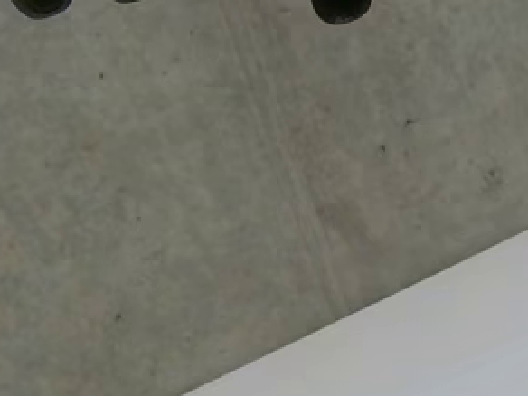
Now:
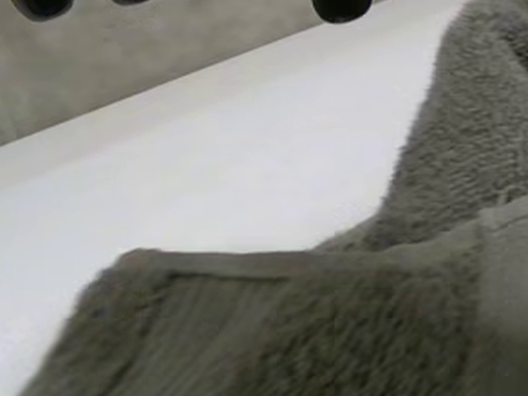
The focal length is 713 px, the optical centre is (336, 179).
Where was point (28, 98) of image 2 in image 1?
[357, 280]
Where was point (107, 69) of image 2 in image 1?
[417, 252]
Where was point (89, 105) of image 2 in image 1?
[403, 283]
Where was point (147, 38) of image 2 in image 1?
[449, 223]
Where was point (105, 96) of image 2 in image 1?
[415, 274]
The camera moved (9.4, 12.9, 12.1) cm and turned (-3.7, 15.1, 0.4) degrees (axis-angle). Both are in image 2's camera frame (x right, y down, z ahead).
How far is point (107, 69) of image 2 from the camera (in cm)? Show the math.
Same point in image 1: (417, 252)
Lens distortion: small
Without the rotation = (417, 252) rotated by (3.7, -15.1, -0.4) degrees = (228, 206)
Parallax in y = 206 − 69 = 137 px
Pixels from centre = 206 − 179 = 27 px
Depth = (focal length × move down − pixels from centre × move ahead) / parallax = (713 × 12.9 − 27 × 12.1) / 137 = (9197.7 − 326.7) / 137 = 8871 / 137 = 64.8 cm
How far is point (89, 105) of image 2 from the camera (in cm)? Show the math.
Same point in image 1: (403, 283)
Lens distortion: small
Without the rotation = (403, 283) rotated by (3.7, -15.1, -0.4) degrees = (214, 237)
Parallax in y = 237 − 105 = 132 px
Pixels from centre = 237 − 179 = 58 px
Depth = (focal length × move down − pixels from centre × move ahead) / parallax = (713 × 12.9 − 58 × 12.1) / 132 = (9197.7 − 701.8) / 132 = 8495.9 / 132 = 64.4 cm
